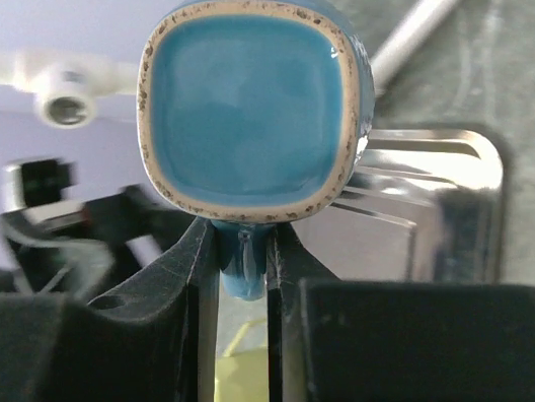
the blue mug at (256, 90) how wide
Tell me briefly. Approximately 0.054 m.
Which of the metal tray at (411, 224) or the blue mug at (256, 90) is the shorter distance from the camera? Answer in a sentence. The closer one is the blue mug.
how far the blue mug at (256, 90) from the metal tray at (411, 224)
Answer in a sentence. I get 0.347 m.
